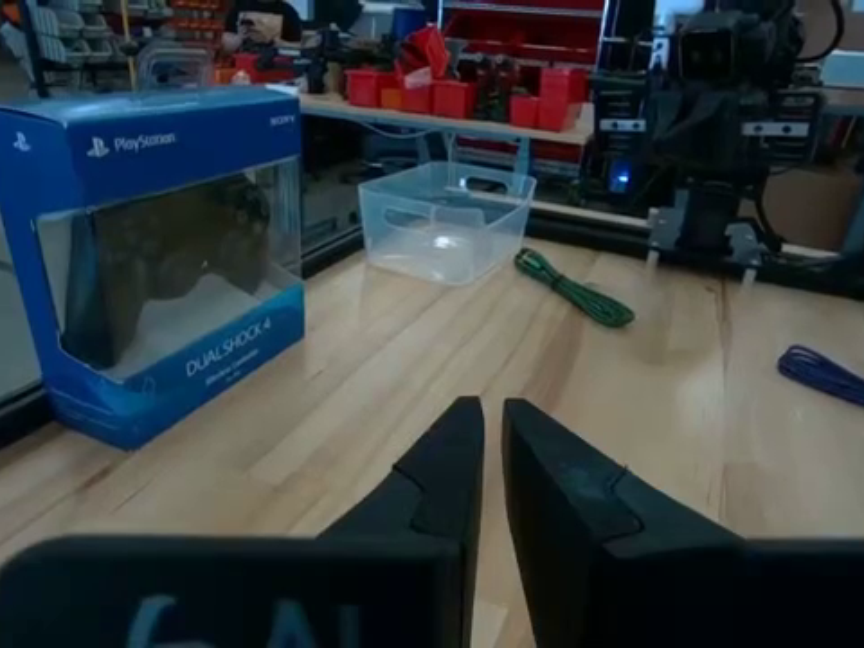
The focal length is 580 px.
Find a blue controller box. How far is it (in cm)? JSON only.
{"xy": [146, 180], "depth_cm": 29.4}
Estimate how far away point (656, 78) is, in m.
0.505
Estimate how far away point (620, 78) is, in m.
0.524
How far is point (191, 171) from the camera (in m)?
0.318
